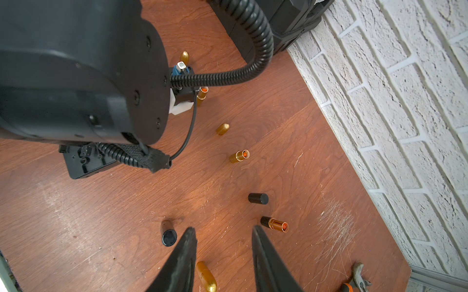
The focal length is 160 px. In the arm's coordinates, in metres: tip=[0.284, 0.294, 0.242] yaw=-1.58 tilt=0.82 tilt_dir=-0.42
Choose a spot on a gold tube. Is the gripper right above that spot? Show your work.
Gold tube: pixel (208, 282)
Where the gripper would land: (176, 206)
Error right in the image ≈ 0.046 m
Error up in the image ≈ -0.095 m
Image right, in the arm's axes = (cos(yaw), sin(yaw)) = (cos(-1.58), sin(-1.58)) = (-0.009, -1.000)
Image up, in the arm's axes = (-sin(yaw), cos(yaw)) = (1.000, -0.009)
Move = error right × image right + error up × image up = 0.046 × (-0.009, -1.000) + (-0.095) × (1.000, -0.009) = (-0.095, -0.045) m
New position = tip + move = (0.284, 0.294) + (-0.095, -0.045) = (0.189, 0.249) m
Distance to move = √((-0.095)² + (-0.045)²) = 0.105 m
Lined up (within 0.02 m)? 0.105 ≥ 0.02, so no
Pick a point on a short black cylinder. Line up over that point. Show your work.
Short black cylinder: pixel (257, 198)
Where the gripper would land: (176, 206)
Error right in the image ≈ 0.150 m
Error up in the image ≈ 0.014 m
Image right, in the arm's axes = (cos(yaw), sin(yaw)) = (cos(-1.58), sin(-1.58)) = (-0.009, -1.000)
Image up, in the arm's axes = (-sin(yaw), cos(yaw)) = (1.000, -0.009)
Move = error right × image right + error up × image up = 0.150 × (-0.009, -1.000) + 0.014 × (1.000, -0.009) = (0.013, -0.150) m
New position = tip + move = (0.284, 0.294) + (0.013, -0.150) = (0.297, 0.144) m
Distance to move = √(0.013² + (-0.150)²) = 0.151 m
Lined up to begin with (within 0.02 m)? 0.151 ≥ 0.02, so no
